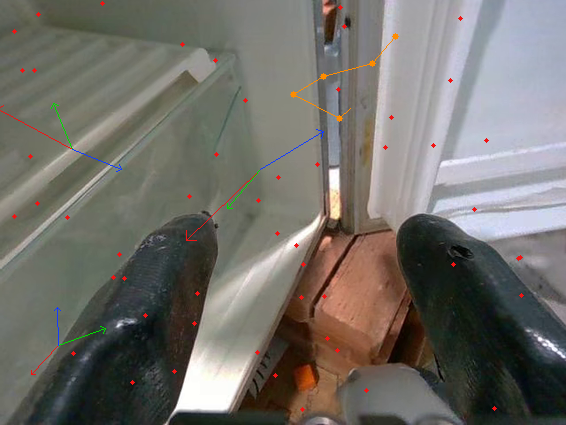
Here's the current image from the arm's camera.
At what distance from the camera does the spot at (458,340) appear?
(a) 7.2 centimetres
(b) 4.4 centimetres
a
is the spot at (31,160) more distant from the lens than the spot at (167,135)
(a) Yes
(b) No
b
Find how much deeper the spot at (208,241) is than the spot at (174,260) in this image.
2.1 centimetres
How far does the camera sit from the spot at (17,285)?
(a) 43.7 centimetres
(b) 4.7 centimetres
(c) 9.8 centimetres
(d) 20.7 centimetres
d
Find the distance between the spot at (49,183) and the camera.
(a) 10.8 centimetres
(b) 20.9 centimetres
b
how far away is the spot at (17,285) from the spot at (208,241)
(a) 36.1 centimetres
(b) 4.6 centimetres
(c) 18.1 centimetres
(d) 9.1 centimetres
c
